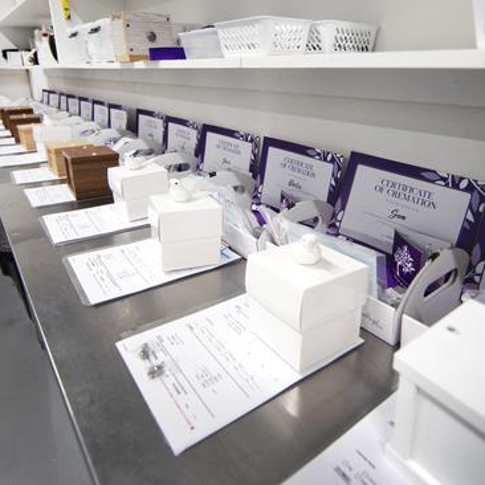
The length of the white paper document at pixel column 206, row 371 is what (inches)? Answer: 10.4
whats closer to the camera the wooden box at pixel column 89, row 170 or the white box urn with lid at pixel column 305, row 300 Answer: white box urn with lid
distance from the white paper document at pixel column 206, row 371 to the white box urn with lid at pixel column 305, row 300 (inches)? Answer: 6.0
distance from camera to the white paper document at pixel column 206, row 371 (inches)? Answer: 22.2
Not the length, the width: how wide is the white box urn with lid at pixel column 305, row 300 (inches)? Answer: 5.4
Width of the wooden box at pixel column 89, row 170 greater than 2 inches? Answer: Yes.
